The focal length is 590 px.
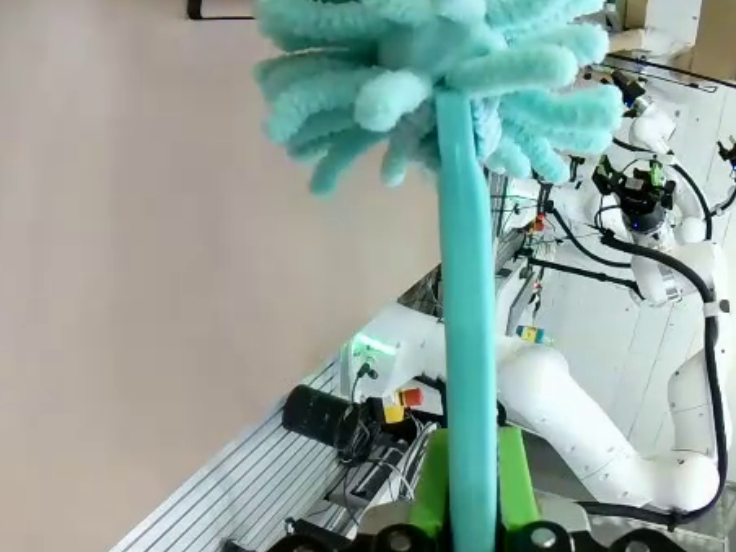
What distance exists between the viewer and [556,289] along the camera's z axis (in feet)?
12.045

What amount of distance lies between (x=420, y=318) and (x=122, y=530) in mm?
732

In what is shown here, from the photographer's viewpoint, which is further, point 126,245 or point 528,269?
point 528,269

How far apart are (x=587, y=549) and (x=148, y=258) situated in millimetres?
354

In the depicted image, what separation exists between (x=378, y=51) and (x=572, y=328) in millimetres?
3854

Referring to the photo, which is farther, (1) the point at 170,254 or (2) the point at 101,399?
(1) the point at 170,254

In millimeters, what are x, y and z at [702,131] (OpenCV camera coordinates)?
(1915, -869, 2968)

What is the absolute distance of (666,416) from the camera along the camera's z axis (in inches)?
141.02

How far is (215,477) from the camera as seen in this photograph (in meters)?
0.780

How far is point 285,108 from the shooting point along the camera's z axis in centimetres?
12.2

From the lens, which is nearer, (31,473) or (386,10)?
(386,10)

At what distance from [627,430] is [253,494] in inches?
140.80

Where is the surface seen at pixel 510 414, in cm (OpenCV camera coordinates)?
(23.7, 23.1, 94.8)

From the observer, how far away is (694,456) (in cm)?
85.5

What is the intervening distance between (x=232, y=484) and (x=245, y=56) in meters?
0.628

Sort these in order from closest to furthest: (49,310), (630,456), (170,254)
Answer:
(49,310) → (170,254) → (630,456)

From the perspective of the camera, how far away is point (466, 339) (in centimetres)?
10.7

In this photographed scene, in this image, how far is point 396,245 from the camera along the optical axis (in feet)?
2.654

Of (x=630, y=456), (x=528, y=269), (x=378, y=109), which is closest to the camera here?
(x=378, y=109)

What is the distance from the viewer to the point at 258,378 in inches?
22.06

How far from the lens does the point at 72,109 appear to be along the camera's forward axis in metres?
0.297

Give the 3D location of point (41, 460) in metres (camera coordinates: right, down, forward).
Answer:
(-0.211, 0.113, 0.325)

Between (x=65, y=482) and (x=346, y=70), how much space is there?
35.3 cm
